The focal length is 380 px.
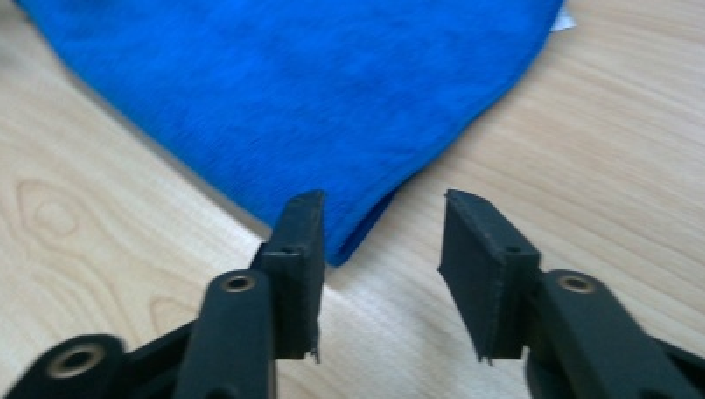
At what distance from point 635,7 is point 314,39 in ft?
0.626

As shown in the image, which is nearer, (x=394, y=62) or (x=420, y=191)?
(x=420, y=191)

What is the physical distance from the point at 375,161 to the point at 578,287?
0.356 feet

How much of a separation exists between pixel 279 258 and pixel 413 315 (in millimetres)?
76

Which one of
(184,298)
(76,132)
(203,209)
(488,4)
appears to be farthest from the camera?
(488,4)

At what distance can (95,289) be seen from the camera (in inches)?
5.65

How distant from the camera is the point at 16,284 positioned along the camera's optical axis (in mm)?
147

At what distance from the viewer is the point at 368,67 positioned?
19.8 centimetres

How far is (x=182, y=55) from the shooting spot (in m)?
0.213

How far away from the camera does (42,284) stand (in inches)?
5.75

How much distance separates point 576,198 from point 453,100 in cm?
7.0

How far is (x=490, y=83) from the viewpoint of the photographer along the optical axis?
0.619ft

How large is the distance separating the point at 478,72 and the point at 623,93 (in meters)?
0.070

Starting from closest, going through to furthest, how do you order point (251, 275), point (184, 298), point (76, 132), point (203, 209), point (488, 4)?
point (251, 275) < point (184, 298) < point (203, 209) < point (76, 132) < point (488, 4)

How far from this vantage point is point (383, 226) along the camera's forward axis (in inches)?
5.89

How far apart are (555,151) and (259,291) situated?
151 millimetres

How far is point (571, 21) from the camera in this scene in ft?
0.714

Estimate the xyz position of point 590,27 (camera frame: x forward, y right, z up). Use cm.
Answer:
(21.4, 13.6, 9.8)

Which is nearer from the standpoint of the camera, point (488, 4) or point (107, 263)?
point (107, 263)

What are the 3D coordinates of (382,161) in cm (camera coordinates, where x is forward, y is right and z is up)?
(16.6, 1.3, 1.6)

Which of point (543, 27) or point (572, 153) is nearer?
point (572, 153)

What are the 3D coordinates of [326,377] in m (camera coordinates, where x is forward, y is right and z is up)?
(0.123, -0.008, -0.057)

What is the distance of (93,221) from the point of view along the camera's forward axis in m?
0.161
